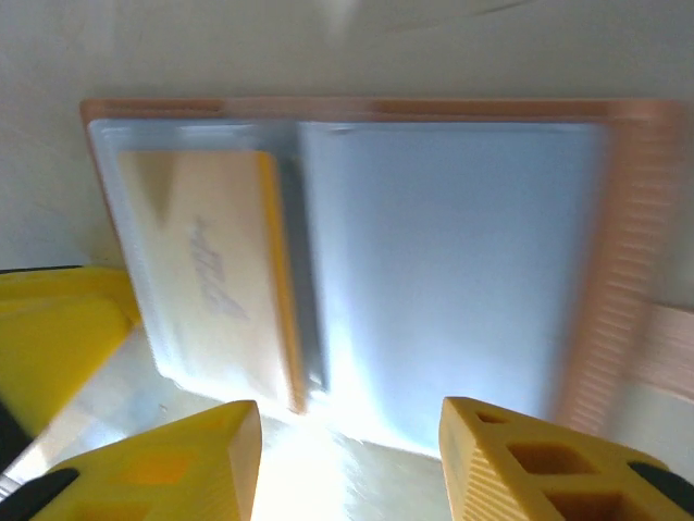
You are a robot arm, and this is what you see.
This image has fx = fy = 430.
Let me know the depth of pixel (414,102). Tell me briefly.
95 millimeters.
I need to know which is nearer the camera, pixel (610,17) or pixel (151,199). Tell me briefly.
It's pixel (610,17).
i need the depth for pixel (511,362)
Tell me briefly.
The depth is 104 millimeters.
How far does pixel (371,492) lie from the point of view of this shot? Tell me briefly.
I'd estimate 160 millimeters.
